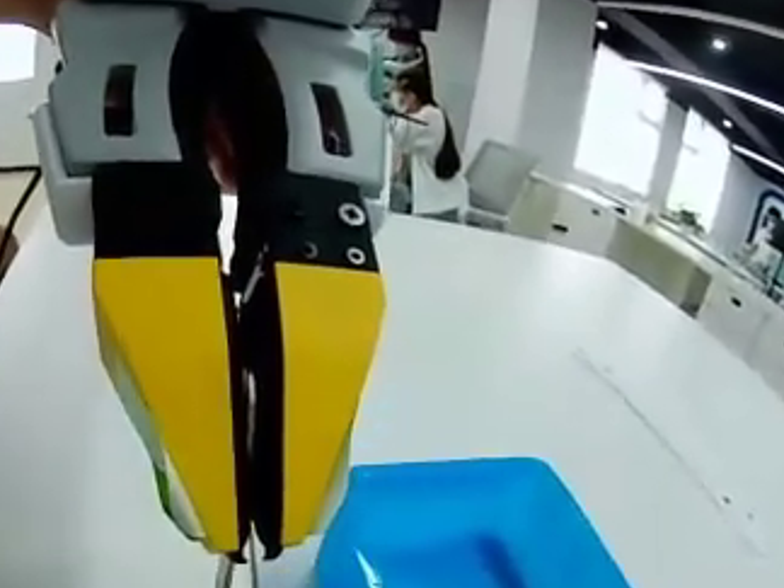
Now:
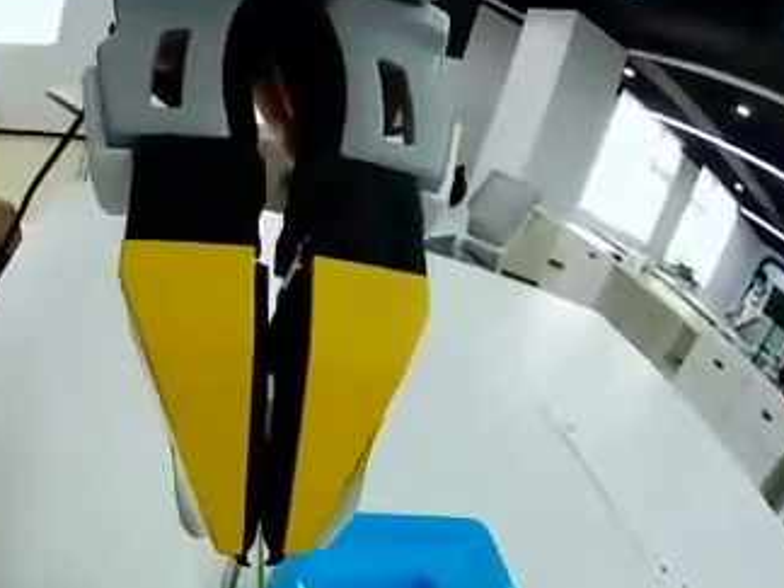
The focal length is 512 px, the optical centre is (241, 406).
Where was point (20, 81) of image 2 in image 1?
[5, 119]
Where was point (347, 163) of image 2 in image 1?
moved
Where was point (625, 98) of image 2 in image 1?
[602, 51]
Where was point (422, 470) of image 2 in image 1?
[466, 423]
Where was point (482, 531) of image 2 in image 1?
[545, 469]
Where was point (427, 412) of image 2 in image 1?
[460, 367]
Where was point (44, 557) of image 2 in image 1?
[65, 556]
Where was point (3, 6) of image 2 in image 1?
out of view
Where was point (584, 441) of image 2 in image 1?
[623, 381]
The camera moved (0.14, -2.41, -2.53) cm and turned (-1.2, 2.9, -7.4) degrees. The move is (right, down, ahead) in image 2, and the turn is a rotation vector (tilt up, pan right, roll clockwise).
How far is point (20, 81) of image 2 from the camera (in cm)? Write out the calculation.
Same point in image 1: (5, 119)
Lens distortion: too large to triangulate
Depth by eye ≈ 340.5 cm
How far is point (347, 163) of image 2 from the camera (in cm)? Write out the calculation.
Same point in image 1: it moved, so can't triangulate
Depth by eye ≈ 8.4 cm
